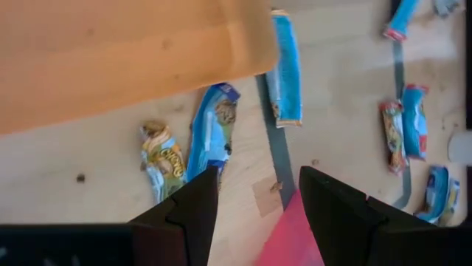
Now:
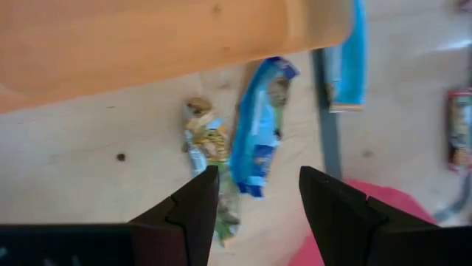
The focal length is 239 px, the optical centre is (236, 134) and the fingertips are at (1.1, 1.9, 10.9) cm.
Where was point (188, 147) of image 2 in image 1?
[145, 165]
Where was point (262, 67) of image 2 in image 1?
[210, 91]
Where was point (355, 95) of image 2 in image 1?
[294, 112]
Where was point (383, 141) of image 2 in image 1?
[328, 150]
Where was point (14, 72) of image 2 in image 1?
out of view
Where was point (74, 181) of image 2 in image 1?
[34, 204]
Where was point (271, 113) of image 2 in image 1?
[220, 131]
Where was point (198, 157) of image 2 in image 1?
[155, 173]
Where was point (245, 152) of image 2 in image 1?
[199, 167]
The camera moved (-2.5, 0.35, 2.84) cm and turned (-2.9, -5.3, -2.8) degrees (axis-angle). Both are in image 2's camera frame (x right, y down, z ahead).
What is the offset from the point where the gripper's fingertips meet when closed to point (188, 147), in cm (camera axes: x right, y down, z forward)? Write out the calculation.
Match in image 1: (145, 165)
Lens distortion: small
Corrected for the turn = (145, 165) rotated by (2.9, 5.3, 2.8) degrees = (169, 148)
Shift in x = 169 - 188 = -19 px
Pixels from centre = 169 - 236 = -67 px
Depth = (focal length · move right - pixels from centre · move ahead) / shift = (239 · (-2.5) - (-67) · 2.84) / (-19) = (-597.5 - (-190.28)) / (-19) = -407.22 / (-19) = 21.4 cm
Right of the camera = (x - centre x) · depth / focal length = (188 - 236) · 21.4 / 239 = -4.3 cm
Down from the camera = (y - centre y) · depth / focal length = (147 - 134) · 21.4 / 239 = 1.2 cm
From the fingertips = (right, down, depth) - fingertips = (-4.3, 1.2, 21.4) - (1.1, 1.9, 10.9) = (-5.4, -0.7, 10.5) cm
Would the fingertips close on that exact spot? no
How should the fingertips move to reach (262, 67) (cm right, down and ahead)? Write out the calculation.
Match in image 1: (210, 91)
Lens distortion: small
Corrected for the turn = (210, 91) rotated by (2.9, 5.3, 2.8) degrees = (234, 78)
Shift in x = 234 - 262 = -28 px
Pixels from centre = 234 - 236 = -2 px
Depth = (focal length · move right - pixels from centre · move ahead) / shift = (239 · (-2.5) - (-2) · 2.84) / (-28) = (-597.5 - (-5.68)) / (-28) = -591.82 / (-28) = 21.1 cm
Right of the camera = (x - centre x) · depth / focal length = (262 - 236) · 21.1 / 239 = 2.3 cm
Down from the camera = (y - centre y) · depth / focal length = (67 - 134) · 21.1 / 239 = -5.9 cm
From the fingertips = (right, down, depth) - fingertips = (2.3, -5.9, 21.1) - (1.1, 1.9, 10.9) = (1.2, -7.8, 10.2) cm
Would the fingertips close on that exact spot? no
